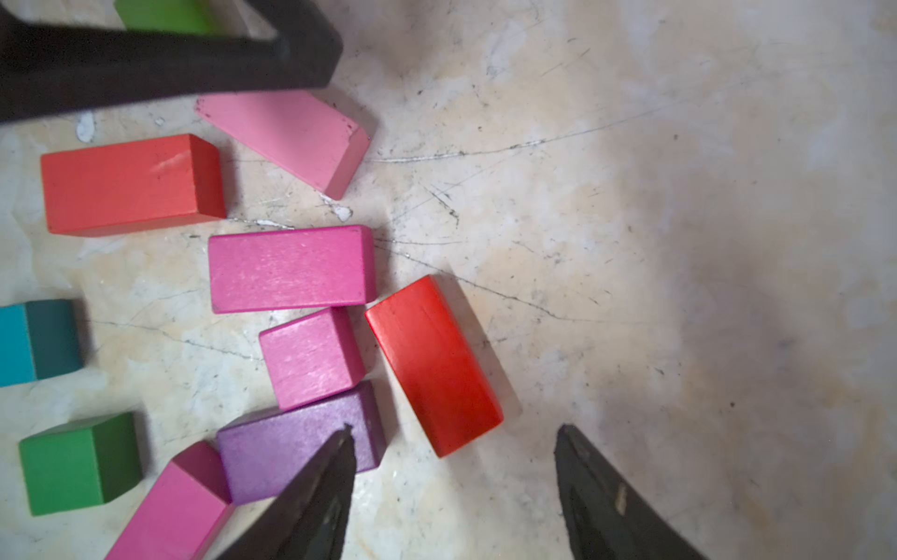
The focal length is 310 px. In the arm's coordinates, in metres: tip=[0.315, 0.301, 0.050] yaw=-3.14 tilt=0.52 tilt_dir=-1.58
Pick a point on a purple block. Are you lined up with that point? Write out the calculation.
Purple block: at (290, 446)
Going straight down, the gripper lands at: (451, 423)
Gap right in the picture ~ -0.062 m
Gap up in the picture ~ -0.010 m
Picture right, in the arm's axes = (cos(yaw), sin(yaw)) = (cos(-3.14), sin(-3.14)) = (-1.000, -0.002)
Picture up, in the arm's axes = (-sin(yaw), cos(yaw)) = (0.002, -1.000)
Move = gap right * picture right + gap up * picture up = -0.062 * (-1.000, -0.002) + (-0.010) * (0.002, -1.000) = (0.062, 0.010) m
Target = tip + move = (0.315, 0.301) + (0.062, 0.010) = (0.377, 0.311) m
Length of the move = sqrt(0.062**2 + 0.010**2) = 0.063 m
Lined up (within 0.02 m)? 0.063 >= 0.02, so no
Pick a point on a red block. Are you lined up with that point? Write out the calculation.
Red block: at (433, 362)
Going straight down, the gripper lands at: (451, 423)
Gap right in the picture ~ -0.007 m
Gap up in the picture ~ 0.021 m
Picture right, in the arm's axes = (cos(yaw), sin(yaw)) = (cos(-3.14), sin(-3.14)) = (-1.000, -0.002)
Picture up, in the arm's axes = (-sin(yaw), cos(yaw)) = (0.002, -1.000)
Move = gap right * picture right + gap up * picture up = -0.007 * (-1.000, -0.002) + 0.021 * (0.002, -1.000) = (0.007, -0.021) m
Target = tip + move = (0.315, 0.301) + (0.007, -0.021) = (0.322, 0.280) m
Length of the move = sqrt(0.007**2 + (-0.021)**2) = 0.022 m
Lined up (within 0.02 m)? 0.022 >= 0.02, so no
